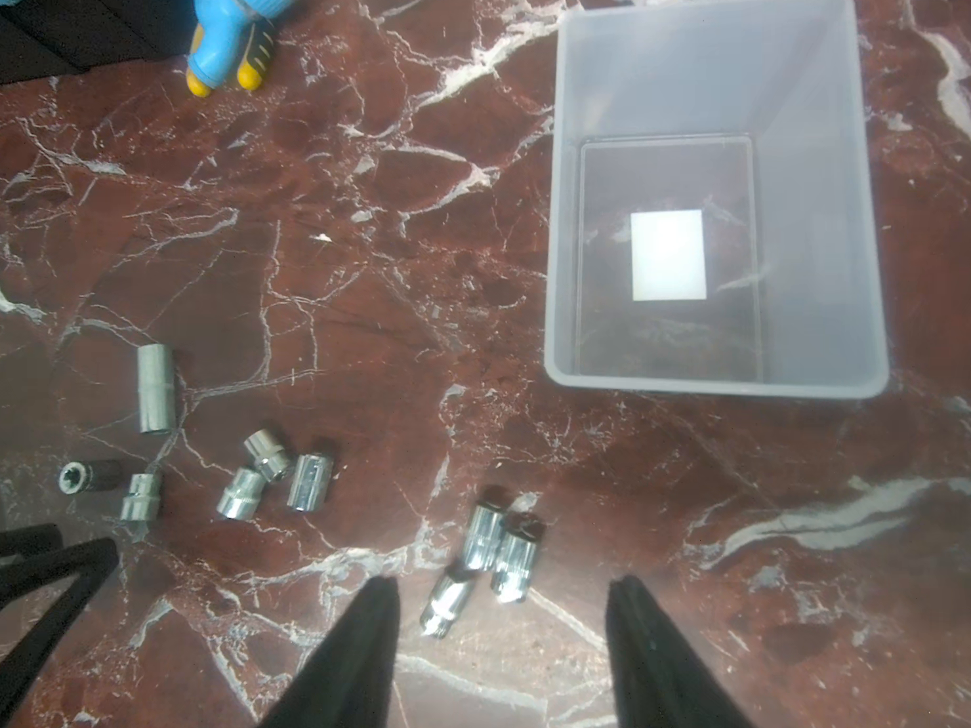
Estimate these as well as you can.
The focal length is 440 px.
**Question:** depth of the short socket at <315, 465>
Report lengths in metres. A rough figure will do.
**Answer:** 0.23

**Question:** The short socket at <315, 465> and the white label at <670, 268>: distance, in metres? A rough figure will do.
**Answer:** 0.20

**Question:** To grasp the white label at <670, 268>, what opening width is needed, in metres? A rough figure will do.
**Answer:** 0.04

**Question:** Say the depth of the white label at <670, 268>. Report lengths in metres. A rough figure will do.
**Answer:** 0.23

